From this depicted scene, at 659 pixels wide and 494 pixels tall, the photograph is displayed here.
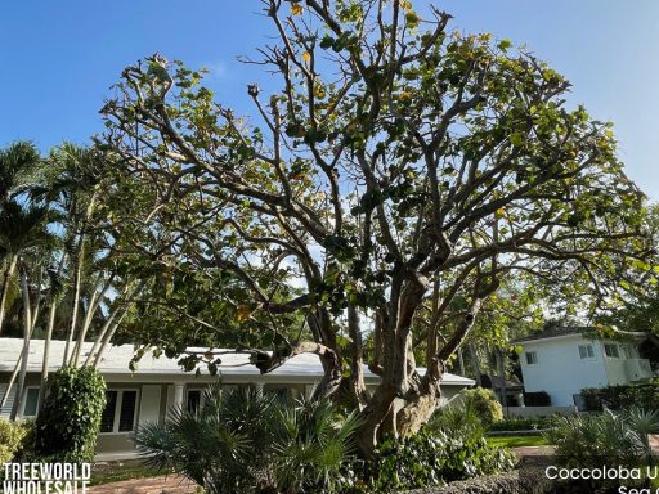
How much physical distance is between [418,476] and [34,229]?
37.8 ft

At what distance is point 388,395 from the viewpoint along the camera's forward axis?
8802 millimetres

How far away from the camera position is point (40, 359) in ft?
56.8

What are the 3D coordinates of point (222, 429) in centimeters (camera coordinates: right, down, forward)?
(-165, 280, 783)

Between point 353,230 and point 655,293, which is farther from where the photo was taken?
point 655,293

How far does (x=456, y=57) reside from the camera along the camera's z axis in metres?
7.75

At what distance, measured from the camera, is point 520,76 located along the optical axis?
323 inches

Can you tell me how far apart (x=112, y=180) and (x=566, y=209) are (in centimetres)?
856

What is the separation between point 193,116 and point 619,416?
33.4ft

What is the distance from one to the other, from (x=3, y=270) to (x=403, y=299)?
10925mm

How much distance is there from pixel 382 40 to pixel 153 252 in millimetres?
5138

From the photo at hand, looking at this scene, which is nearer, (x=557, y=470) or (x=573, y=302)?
(x=557, y=470)

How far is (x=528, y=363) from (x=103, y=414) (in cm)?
3102

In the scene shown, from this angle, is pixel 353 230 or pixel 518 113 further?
pixel 353 230

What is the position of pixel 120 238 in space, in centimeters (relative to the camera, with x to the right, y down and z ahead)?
(-369, -15, 894)

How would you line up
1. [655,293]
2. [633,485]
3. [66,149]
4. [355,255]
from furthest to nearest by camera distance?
[655,293], [66,149], [633,485], [355,255]

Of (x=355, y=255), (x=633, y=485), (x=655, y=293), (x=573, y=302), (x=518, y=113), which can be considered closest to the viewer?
(x=355, y=255)

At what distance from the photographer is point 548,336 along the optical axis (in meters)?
36.8

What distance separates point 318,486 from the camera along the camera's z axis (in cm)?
767

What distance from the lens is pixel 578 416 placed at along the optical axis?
10767mm

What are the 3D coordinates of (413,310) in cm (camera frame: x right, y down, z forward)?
(142, 107, 848)

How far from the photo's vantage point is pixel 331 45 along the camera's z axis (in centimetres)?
619

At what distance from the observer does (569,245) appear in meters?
11.1
